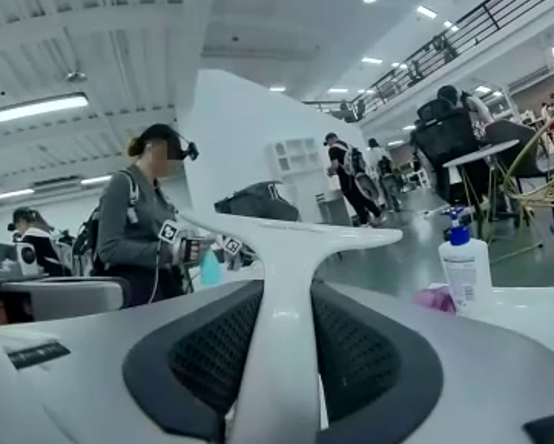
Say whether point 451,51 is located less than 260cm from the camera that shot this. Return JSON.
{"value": false}
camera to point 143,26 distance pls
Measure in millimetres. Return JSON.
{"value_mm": 1282}
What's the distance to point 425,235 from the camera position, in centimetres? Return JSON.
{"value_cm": 218.6}
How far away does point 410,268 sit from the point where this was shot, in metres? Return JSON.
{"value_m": 1.649}
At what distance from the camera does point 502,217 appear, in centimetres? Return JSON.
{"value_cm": 149.8}
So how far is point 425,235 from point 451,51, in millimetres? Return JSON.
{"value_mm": 4988}
